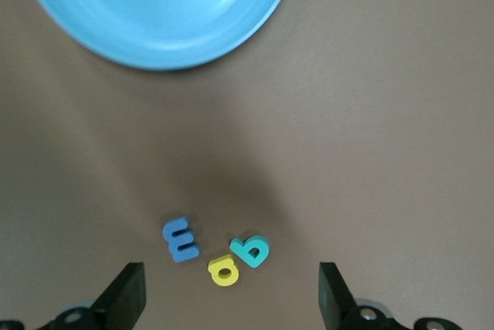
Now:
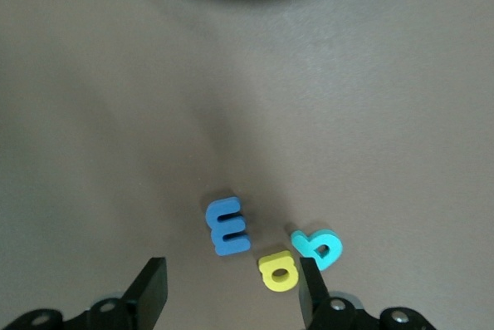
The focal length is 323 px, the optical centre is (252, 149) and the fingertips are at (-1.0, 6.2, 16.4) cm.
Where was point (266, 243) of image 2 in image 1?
[212, 250]
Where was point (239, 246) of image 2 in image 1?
[190, 254]
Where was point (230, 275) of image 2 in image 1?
[187, 276]
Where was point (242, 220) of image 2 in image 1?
[191, 234]
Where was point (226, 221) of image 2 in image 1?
[179, 235]
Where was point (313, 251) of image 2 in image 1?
[247, 253]
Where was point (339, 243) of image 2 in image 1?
[266, 246]
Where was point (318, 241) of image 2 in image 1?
[250, 245]
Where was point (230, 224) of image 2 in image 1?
[182, 238]
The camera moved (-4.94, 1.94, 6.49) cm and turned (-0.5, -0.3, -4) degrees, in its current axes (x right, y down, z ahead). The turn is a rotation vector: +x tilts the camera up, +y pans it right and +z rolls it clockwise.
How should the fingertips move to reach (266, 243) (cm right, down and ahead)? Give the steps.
Same point in image 1: (212, 250)
Lens distortion: small
Corrected for the turn = (212, 250) rotated by (0.5, 0.3, 4) degrees = (207, 244)
Parallax in x = 207 - 266 = -59 px
Pixels from centre = 207 - 252 = -45 px
Depth = (focal length * move right - pixels from centre * move ahead) / parallax = (323 * (-4.94) - (-45) * 6.49) / (-59) = (-1595.62 - (-292.05)) / (-59) = -1303.57 / (-59) = 22.1 cm
Right of the camera = (x - centre x) * depth / focal length = (266 - 252) * 22.1 / 323 = 1.0 cm
Down from the camera = (y - centre y) * depth / focal length = (243 - 149) * 22.1 / 323 = 6.4 cm
Offset = (right, down, depth) - fingertips = (1.0, 6.4, 22.1) - (-1.0, 6.2, 16.4) = (2.0, 0.2, 5.7) cm
If I closed now, would that point be between the fingertips? no
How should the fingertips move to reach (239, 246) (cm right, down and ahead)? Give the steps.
Same point in image 1: (190, 254)
Lens distortion: small
Corrected for the turn = (190, 254) rotated by (0.5, 0.3, 4) degrees = (185, 246)
Parallax in x = 185 - 239 = -54 px
Pixels from centre = 185 - 252 = -67 px
Depth = (focal length * move right - pixels from centre * move ahead) / parallax = (323 * (-4.94) - (-67) * 6.49) / (-54) = (-1595.62 - (-434.83)) / (-54) = -1160.79 / (-54) = 21.5 cm
Right of the camera = (x - centre x) * depth / focal length = (239 - 252) * 21.5 / 323 = -0.9 cm
Down from the camera = (y - centre y) * depth / focal length = (246 - 149) * 21.5 / 323 = 6.5 cm
Offset = (right, down, depth) - fingertips = (-0.9, 6.5, 21.5) - (-1.0, 6.2, 16.4) = (0.1, 0.3, 5.1) cm
If I closed now, would that point be between the fingertips? no
